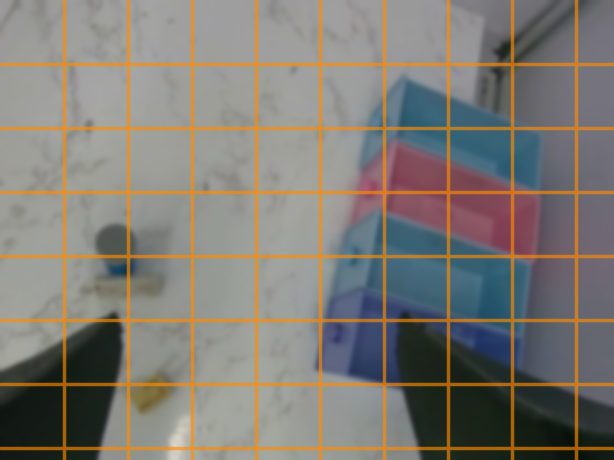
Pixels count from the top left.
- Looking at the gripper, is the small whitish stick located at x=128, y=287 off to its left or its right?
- left
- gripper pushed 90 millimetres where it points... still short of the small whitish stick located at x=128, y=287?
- yes
